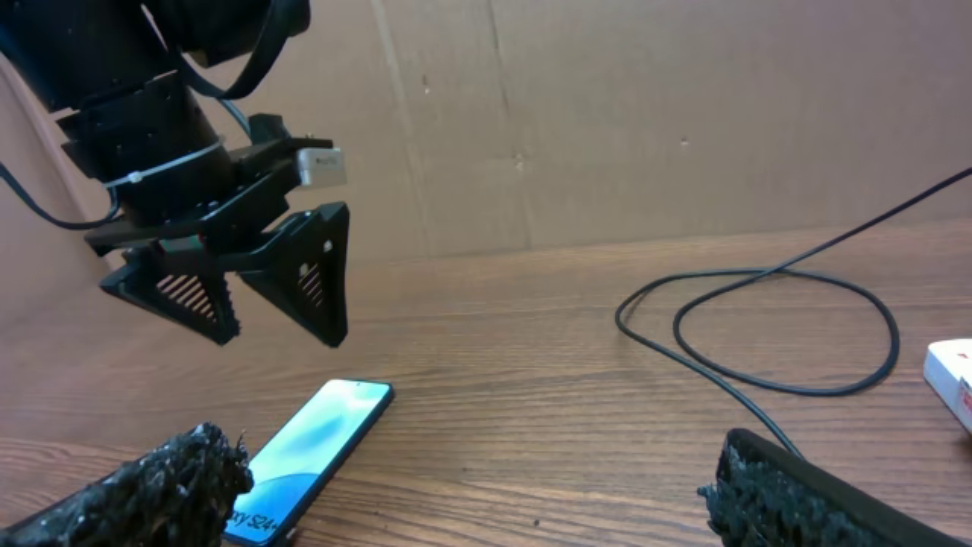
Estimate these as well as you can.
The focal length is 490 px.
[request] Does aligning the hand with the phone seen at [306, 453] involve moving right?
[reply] Nope
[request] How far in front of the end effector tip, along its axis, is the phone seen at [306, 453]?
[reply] 20.8 centimeters
